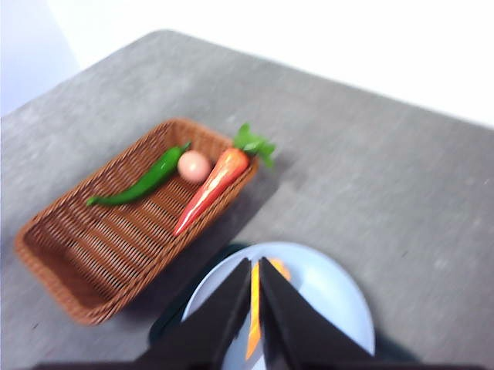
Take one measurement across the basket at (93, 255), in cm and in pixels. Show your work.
Physical size ~ 29.2 cm
Edge pixels: (48, 289), (220, 134)
Size in pixels = sqrt((220 - 48)**2 + (289 - 134)**2) = 232 px
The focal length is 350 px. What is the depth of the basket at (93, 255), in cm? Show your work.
Depth = focal length * physical size / size in pixels = 350 * 29.2 / 232 = 44.1 cm
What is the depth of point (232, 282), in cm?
9.9
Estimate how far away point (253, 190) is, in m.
0.530
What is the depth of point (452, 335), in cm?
36.6
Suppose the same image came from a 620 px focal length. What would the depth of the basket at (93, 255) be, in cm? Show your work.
Depth = focal length * physical size / size in pixels = 620 * 29.2 / 232 = 78.0 cm
